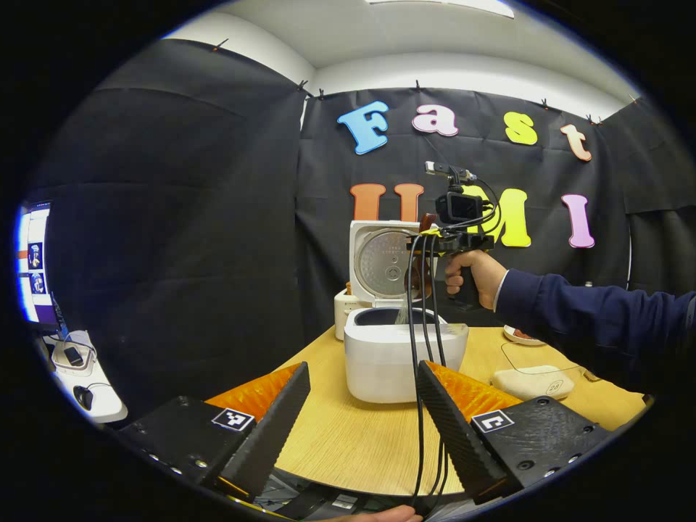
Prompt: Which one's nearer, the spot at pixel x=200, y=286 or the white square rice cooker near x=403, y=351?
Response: the white square rice cooker near x=403, y=351

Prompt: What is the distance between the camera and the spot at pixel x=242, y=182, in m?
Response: 0.763 meters

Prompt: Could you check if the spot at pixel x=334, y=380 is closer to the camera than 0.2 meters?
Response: no

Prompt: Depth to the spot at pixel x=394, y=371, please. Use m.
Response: 0.323 meters

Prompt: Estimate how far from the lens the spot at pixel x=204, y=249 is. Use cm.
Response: 66.5 centimeters

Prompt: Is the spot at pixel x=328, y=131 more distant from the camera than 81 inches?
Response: no

